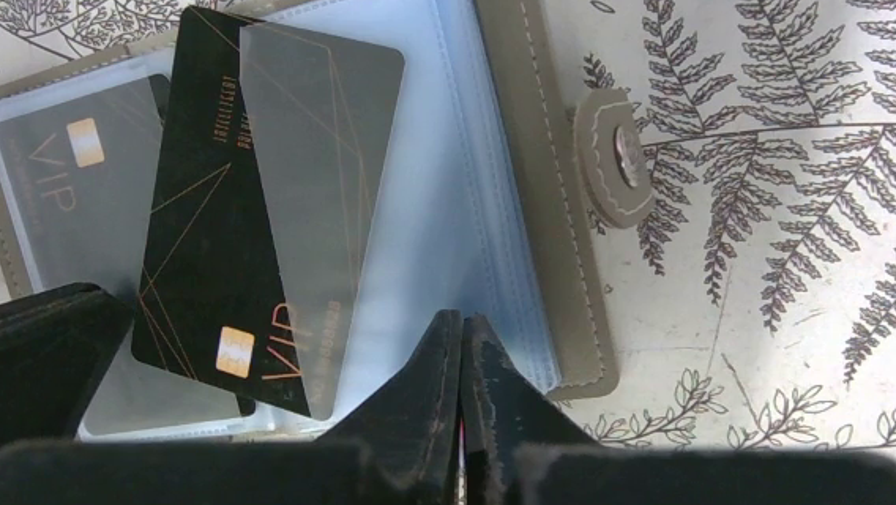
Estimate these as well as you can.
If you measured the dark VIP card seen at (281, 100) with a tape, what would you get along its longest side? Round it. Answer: Around 8 centimetres
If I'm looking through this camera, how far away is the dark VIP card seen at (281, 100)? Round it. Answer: Around 15 centimetres
